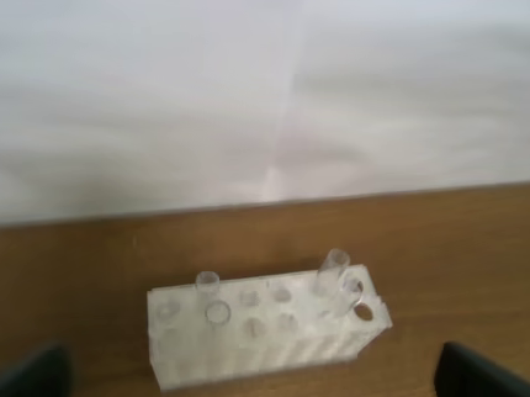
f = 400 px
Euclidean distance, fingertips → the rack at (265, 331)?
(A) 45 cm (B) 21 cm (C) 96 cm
B

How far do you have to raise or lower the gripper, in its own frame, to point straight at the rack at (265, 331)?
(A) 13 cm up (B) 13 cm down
B

